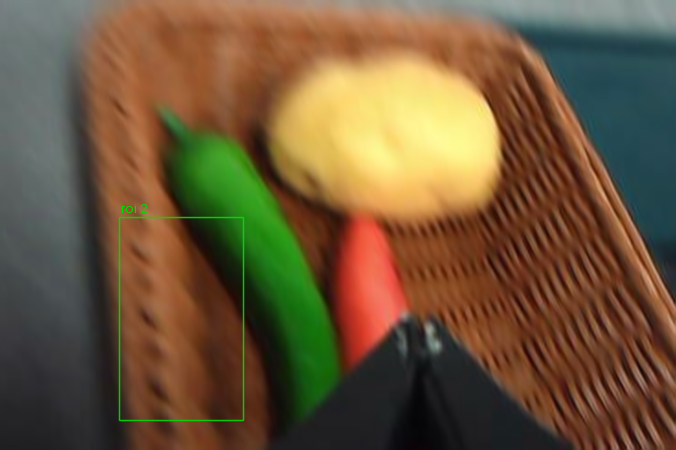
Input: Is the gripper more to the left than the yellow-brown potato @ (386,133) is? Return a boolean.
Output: False
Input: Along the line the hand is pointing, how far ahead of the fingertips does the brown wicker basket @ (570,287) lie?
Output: About 18.7 cm.
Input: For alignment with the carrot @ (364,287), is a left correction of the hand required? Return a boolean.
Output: True
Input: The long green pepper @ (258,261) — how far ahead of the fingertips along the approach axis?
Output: About 14.5 cm.
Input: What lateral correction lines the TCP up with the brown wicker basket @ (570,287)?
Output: 5.9 cm right.
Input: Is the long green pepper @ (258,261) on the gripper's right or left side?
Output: Left.
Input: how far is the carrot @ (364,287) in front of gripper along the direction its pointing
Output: About 15.6 cm.
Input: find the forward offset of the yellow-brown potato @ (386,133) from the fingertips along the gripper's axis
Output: About 18.0 cm.
